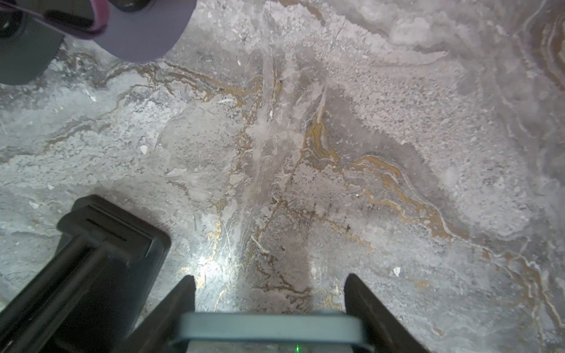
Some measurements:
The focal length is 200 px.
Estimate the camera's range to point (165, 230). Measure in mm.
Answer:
146 mm
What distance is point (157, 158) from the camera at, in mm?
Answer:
140 mm
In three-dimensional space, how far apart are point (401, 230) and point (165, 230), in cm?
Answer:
17.0 cm
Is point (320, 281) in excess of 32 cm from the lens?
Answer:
no
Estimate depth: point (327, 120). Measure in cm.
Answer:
13.3 cm
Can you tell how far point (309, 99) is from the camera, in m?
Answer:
0.132 m
